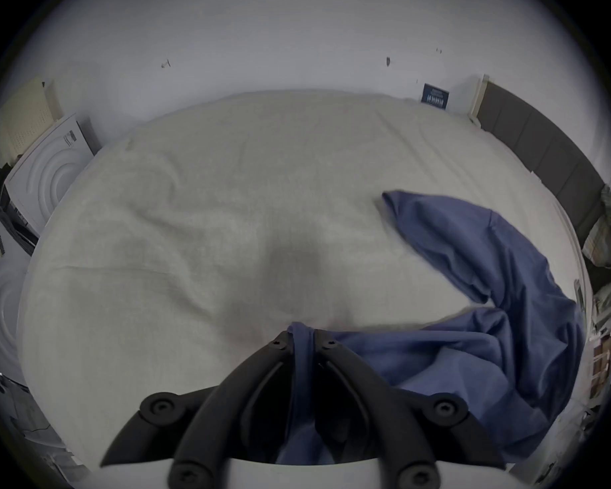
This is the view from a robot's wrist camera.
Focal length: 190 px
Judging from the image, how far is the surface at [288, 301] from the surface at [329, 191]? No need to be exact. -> Approx. 131 millimetres.
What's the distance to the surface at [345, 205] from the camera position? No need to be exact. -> Approx. 199 millimetres.
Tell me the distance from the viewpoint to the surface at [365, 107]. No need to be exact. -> Approx. 437 millimetres.
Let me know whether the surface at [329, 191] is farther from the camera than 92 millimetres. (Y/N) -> Y.
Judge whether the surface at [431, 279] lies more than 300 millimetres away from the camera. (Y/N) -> N.
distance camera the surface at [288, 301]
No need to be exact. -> Approx. 143 millimetres.
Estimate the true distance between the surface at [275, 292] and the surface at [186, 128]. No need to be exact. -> Approx. 490 millimetres.
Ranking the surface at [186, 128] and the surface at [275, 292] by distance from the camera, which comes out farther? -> The surface at [186, 128].
